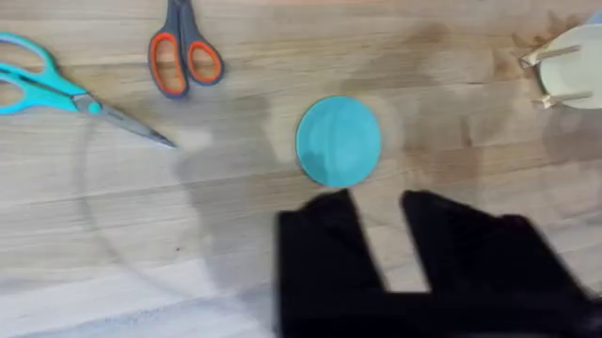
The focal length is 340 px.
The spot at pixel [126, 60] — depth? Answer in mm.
around 370 mm
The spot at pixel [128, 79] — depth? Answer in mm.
around 372 mm
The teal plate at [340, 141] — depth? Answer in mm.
around 436 mm
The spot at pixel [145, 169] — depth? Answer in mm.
around 384 mm
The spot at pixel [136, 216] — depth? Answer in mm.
around 386 mm
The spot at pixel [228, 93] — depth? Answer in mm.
around 401 mm
